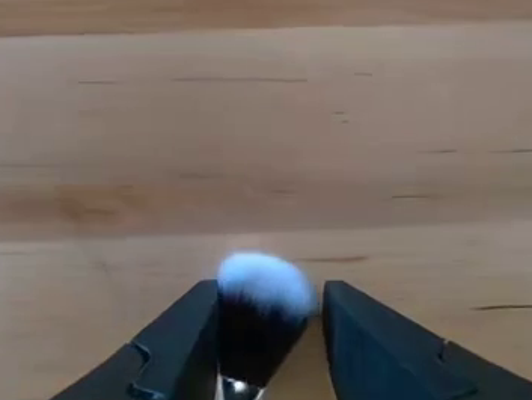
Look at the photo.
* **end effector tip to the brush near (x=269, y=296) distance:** 8 mm
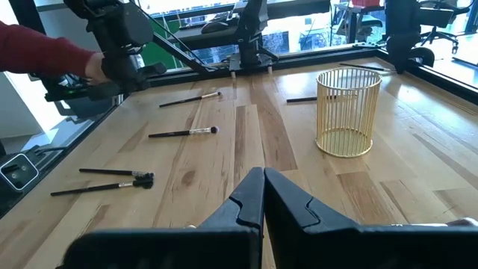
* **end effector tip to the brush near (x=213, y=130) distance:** 341 mm
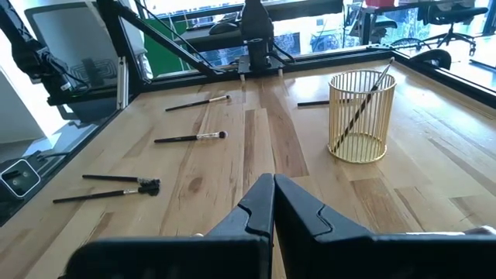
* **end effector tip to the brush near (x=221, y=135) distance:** 342 mm
